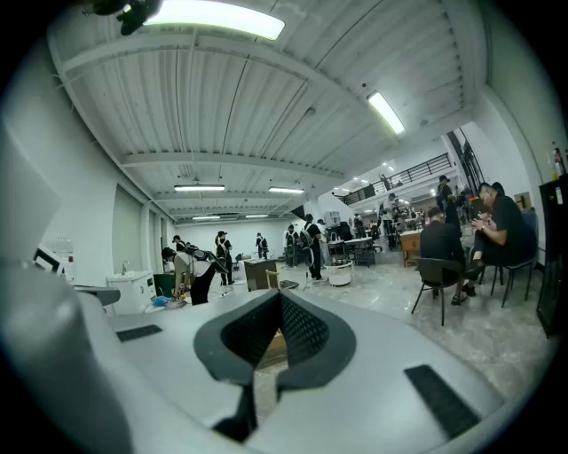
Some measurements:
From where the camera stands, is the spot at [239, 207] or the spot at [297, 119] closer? spot at [297, 119]
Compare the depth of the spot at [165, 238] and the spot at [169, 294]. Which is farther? spot at [165, 238]
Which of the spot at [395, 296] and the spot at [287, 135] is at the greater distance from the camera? spot at [287, 135]
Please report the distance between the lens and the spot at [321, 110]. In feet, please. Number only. 5.3
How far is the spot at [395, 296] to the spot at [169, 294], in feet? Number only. 14.7
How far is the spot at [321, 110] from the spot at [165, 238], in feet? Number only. 20.4
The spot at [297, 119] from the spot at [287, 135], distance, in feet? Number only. 1.2
